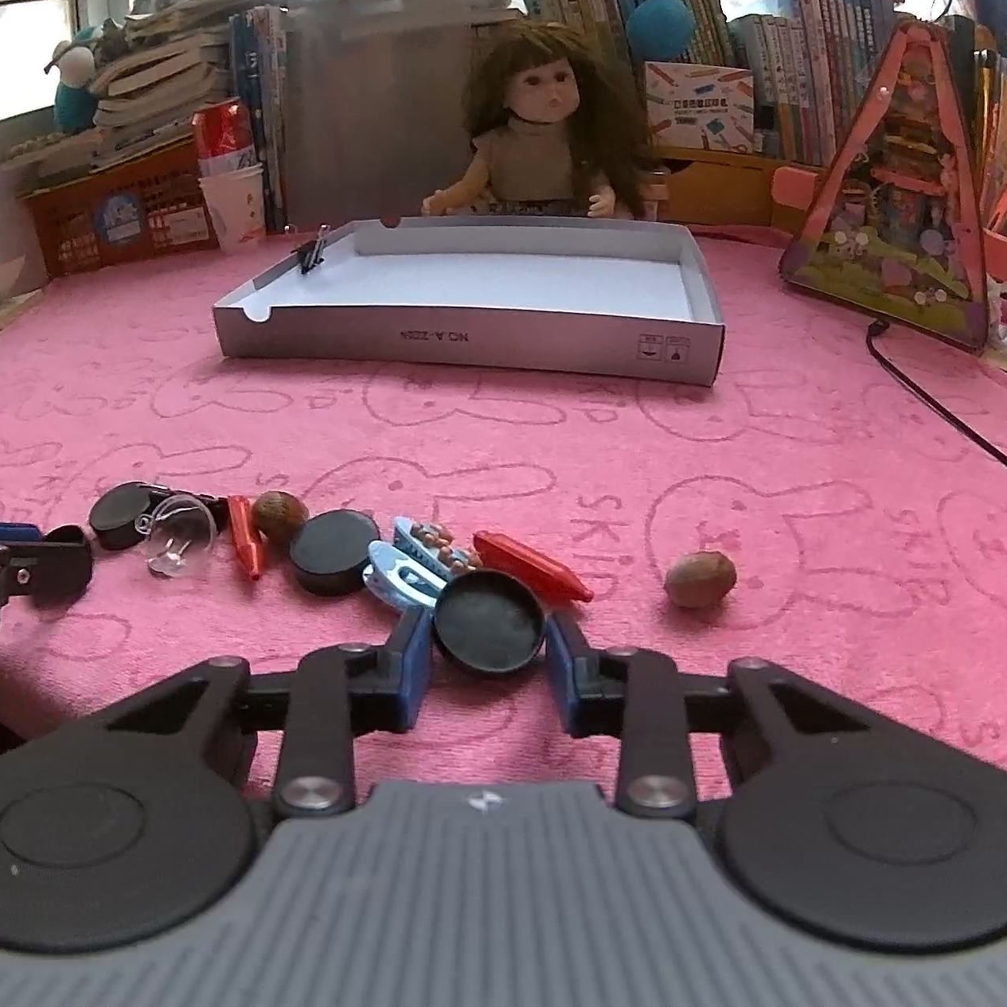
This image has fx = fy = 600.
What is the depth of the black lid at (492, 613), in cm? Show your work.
Actual span ≈ 2.8 cm
Edges: (469, 670), (508, 575)
Apparent span = √((508 − 469)² + (670 − 575)²) = 103 px
Distance = focal length × actual span / apparent span = 600 × 2.8 / 103 = 16.3 cm
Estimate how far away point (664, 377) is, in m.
0.30
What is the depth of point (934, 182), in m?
0.31
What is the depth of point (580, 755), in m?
0.15
